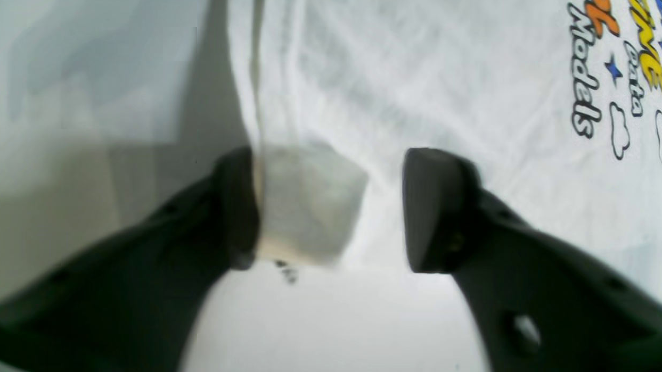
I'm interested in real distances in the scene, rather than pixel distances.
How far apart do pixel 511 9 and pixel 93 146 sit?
22.4cm

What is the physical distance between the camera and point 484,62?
165 millimetres

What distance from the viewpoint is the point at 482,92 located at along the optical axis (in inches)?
6.47

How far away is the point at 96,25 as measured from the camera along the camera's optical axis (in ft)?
0.321

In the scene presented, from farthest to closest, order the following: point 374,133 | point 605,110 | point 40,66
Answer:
point 605,110
point 374,133
point 40,66

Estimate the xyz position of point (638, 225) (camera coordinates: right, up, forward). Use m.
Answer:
(0.248, -0.032, 0.222)

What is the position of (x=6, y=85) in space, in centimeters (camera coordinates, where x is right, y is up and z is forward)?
(-10.0, 3.1, 9.0)

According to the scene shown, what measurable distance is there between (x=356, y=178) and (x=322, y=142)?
0.022 metres

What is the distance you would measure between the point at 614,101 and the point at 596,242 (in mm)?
108

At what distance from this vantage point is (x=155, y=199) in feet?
0.339

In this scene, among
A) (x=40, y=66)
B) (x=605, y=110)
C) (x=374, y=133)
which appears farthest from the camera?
(x=605, y=110)

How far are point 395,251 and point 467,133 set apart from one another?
79mm

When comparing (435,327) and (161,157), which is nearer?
(161,157)

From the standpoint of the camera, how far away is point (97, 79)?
0.321 feet

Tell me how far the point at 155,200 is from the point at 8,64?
59 millimetres

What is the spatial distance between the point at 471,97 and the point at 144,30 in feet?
0.512

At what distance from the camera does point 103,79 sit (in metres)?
0.098

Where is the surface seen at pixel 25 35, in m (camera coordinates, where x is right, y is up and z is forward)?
(-0.096, 0.047, 0.092)

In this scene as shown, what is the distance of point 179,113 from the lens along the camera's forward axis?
0.106m

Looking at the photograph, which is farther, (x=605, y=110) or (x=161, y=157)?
(x=605, y=110)

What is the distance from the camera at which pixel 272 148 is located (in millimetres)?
117

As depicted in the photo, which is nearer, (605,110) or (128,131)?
(128,131)

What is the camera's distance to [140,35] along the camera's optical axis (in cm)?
10.2
